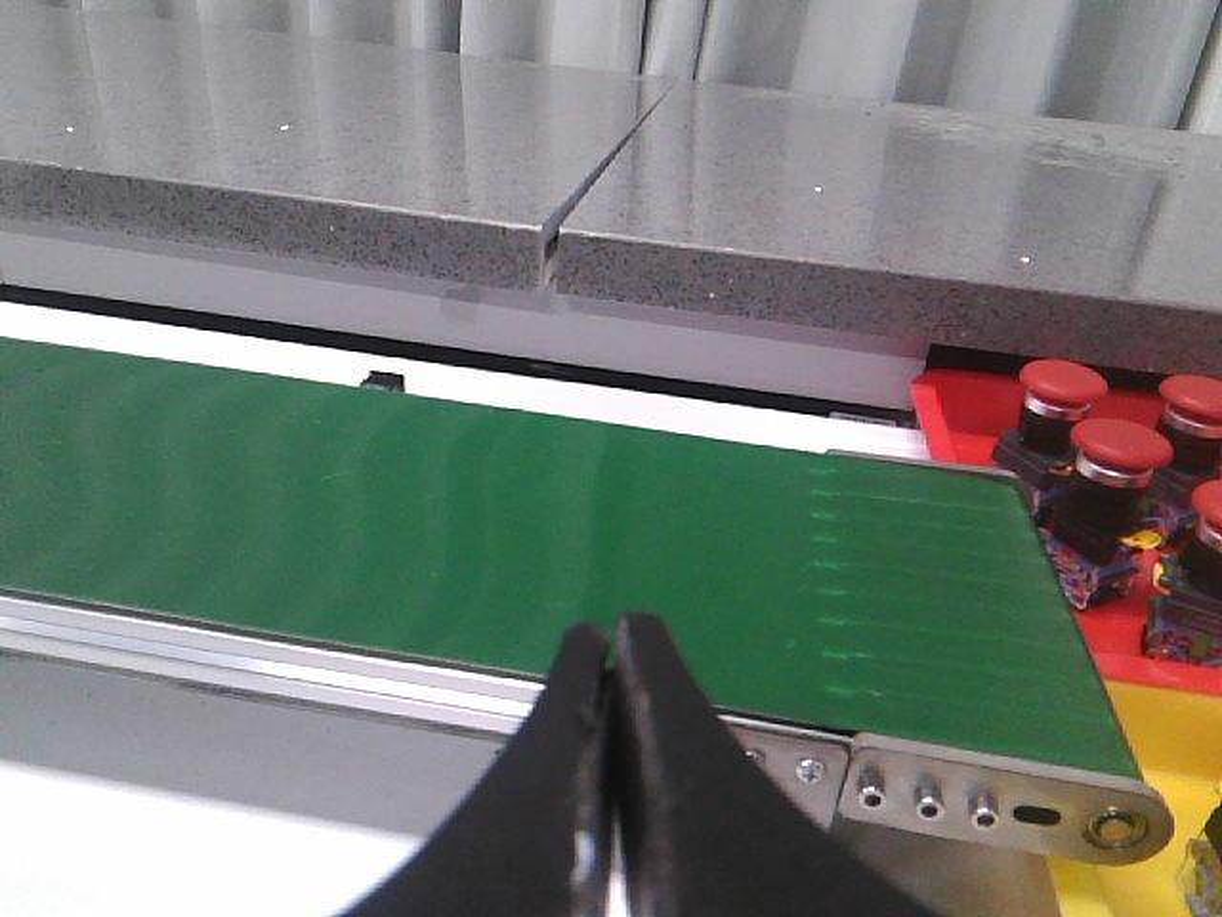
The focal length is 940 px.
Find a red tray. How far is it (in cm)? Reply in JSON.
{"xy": [965, 409], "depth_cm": 54.1}
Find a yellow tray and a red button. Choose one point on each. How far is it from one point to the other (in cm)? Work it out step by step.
Yellow tray: at (1173, 726), depth ≈ 33.3 cm
Red button: at (1114, 444), depth ≈ 39.1 cm
Gap in the image plane ≈ 9.9 cm
Depth gap = 39.1 − 33.3 = 5.8 cm
Straight-line distance = √(gap in the image plane² + depth gap²) = √(9.9² + 5.8²) = 11.5 cm
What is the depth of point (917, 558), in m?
0.322
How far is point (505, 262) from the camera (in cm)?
53.6
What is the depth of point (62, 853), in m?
0.280
